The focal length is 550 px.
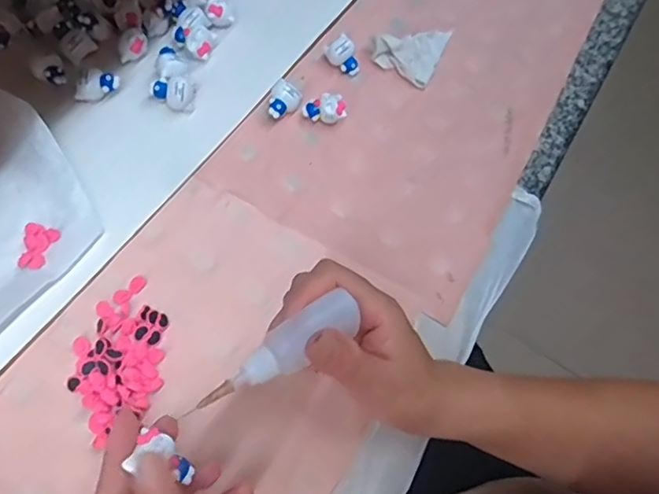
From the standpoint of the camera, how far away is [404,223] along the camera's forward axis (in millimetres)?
435

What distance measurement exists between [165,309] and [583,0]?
1.772 ft

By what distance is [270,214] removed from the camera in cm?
41.8

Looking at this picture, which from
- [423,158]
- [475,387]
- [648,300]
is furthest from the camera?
[648,300]

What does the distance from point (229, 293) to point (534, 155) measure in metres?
0.296

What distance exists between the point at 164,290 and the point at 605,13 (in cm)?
54.9

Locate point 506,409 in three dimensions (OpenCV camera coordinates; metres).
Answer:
(0.106, 0.098, 0.340)

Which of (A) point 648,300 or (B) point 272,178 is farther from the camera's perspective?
(A) point 648,300

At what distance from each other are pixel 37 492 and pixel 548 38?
1.874 ft

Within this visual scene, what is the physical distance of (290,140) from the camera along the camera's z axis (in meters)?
0.452

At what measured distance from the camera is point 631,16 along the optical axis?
23.92 inches

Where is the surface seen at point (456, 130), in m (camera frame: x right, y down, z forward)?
(0.110, -0.102, 0.489)

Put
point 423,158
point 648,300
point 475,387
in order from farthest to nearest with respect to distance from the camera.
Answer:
point 648,300 → point 423,158 → point 475,387

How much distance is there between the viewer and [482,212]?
45.5 centimetres

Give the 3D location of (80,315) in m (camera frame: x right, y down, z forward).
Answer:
(-0.166, 0.046, 0.354)

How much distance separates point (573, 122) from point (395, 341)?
0.331 m

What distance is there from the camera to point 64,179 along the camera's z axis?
14.76 inches

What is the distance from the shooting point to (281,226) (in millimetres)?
414

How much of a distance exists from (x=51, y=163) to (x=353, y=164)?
23.1 centimetres

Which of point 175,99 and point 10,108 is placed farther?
point 175,99

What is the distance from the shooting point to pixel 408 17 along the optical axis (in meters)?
0.557

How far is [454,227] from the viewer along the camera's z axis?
1.454 feet

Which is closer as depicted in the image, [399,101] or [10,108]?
[10,108]
